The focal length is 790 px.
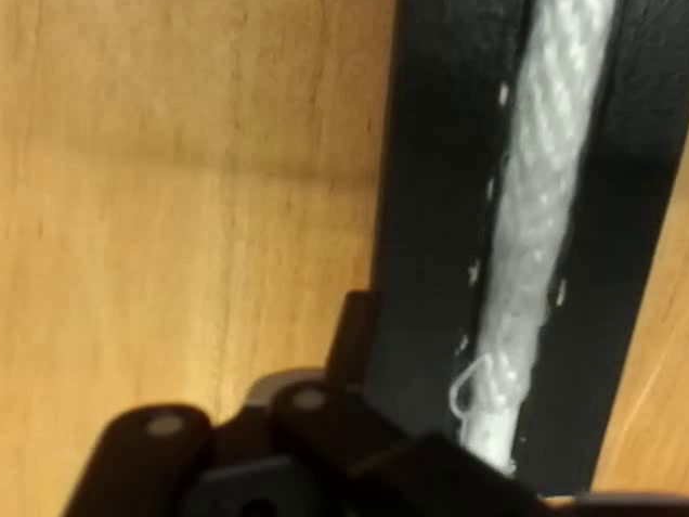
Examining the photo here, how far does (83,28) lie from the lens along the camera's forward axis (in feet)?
0.72

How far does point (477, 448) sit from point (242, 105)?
11.5cm

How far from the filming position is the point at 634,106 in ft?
0.56

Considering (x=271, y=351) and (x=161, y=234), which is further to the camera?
(x=271, y=351)

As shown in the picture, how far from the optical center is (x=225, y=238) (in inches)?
9.79

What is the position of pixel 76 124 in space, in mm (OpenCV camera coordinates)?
(-73, -37, 231)

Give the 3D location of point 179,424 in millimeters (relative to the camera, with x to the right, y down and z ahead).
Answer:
(-22, 22, 111)

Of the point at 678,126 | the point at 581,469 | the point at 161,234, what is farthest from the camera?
the point at 161,234

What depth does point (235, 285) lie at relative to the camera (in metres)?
0.26

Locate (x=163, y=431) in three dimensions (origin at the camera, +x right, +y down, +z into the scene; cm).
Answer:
(-2.3, 2.3, 10.9)

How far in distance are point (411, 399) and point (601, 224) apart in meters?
0.07

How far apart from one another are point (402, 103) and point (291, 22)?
61 millimetres

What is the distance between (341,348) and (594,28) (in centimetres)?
8.7

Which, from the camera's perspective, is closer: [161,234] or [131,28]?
[131,28]

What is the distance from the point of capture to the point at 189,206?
24.3 centimetres

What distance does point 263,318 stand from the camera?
10.34 inches

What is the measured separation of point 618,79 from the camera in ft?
0.55

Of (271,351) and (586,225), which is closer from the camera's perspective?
(586,225)

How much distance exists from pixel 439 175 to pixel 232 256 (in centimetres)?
9.4

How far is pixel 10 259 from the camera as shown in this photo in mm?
251

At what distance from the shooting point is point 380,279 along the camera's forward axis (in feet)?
0.63

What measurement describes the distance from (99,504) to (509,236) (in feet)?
0.38

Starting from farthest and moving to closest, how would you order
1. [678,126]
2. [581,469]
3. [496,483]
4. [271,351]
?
[271,351] > [581,469] > [678,126] > [496,483]
